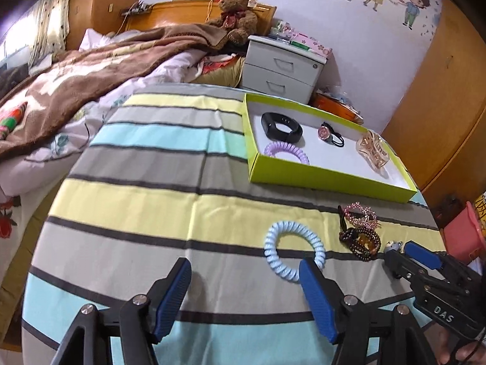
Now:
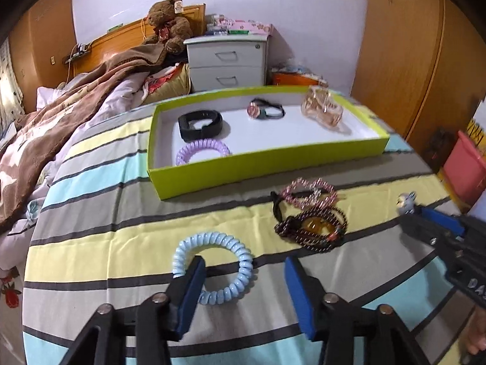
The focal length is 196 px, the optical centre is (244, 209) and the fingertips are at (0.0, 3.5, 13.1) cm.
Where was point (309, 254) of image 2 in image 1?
[357, 259]
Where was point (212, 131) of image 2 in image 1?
[293, 138]
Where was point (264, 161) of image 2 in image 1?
[333, 180]
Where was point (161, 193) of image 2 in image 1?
[254, 175]
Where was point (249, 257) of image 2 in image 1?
[323, 250]
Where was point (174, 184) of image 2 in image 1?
[268, 173]
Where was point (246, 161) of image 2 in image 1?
[323, 175]
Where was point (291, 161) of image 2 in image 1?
[349, 186]
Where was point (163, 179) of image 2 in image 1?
[263, 165]
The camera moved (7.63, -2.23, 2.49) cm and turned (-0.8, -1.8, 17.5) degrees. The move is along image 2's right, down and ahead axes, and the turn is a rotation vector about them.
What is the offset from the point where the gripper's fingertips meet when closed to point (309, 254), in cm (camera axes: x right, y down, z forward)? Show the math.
Match in image 1: (357, 259)
Lens distortion: too large to triangulate
Depth by eye ≈ 13.5 cm
Right of the camera ≈ 4.8 cm
Down from the camera ≈ 3.3 cm
From the fingertips = (right, down, depth) − fingertips = (4.8, 3.3, 13.5) − (0.0, 3.5, 13.1) = (4.8, -0.2, 0.4) cm
Would closing now pinch that exact spot? maybe
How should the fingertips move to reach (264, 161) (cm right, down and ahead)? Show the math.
Match in image 1: (333, 180)
Lens distortion: too large to triangulate
Depth by eye ≈ 16.1 cm
Right of the camera = (x − centre x) × depth / focal length = (264 − 244) × 16.1 / 196 = 1.6 cm
Down from the camera = (y − centre y) × depth / focal length = (161 − 209) × 16.1 / 196 = -3.9 cm
From the fingertips = (right, down, depth) − fingertips = (1.6, -3.9, 16.1) − (0.0, 3.5, 13.1) = (1.6, -7.4, 3.0) cm
Would closing now pinch that exact spot? no
